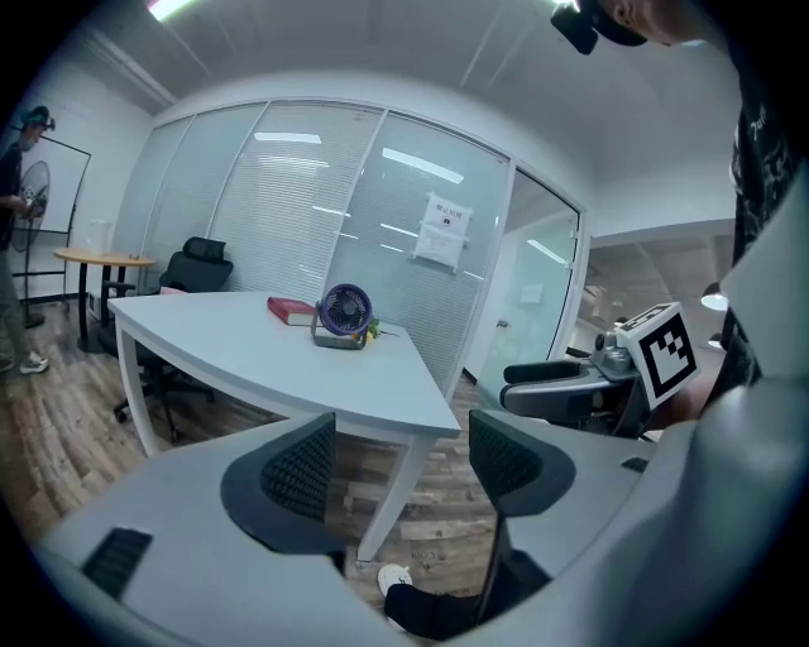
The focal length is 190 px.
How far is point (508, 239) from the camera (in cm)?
222.3
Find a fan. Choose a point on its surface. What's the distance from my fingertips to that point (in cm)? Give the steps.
Where the fingertips would meet: pixel (419, 411), depth ≈ 11.0 cm
Fan: pixel (344, 311), depth ≈ 54.3 cm
Ahead = object depth - fingertip depth = 54.3 - 11.0 = 43.3 cm
Right of the fingertips ≈ -18.9 cm
Down from the fingertips ≈ -8.9 cm
Total distance = √(ahead² + right² + down²) = √(43.3² + (-18.9)² + (-8.9)²) = 48.1 cm
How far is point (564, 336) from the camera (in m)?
1.554
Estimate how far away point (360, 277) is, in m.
1.264
